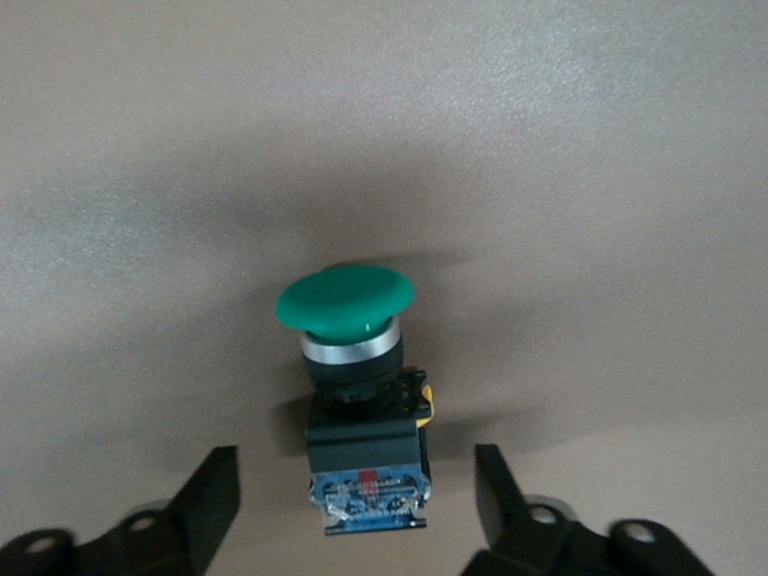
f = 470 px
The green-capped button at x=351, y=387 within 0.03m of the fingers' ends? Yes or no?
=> No.
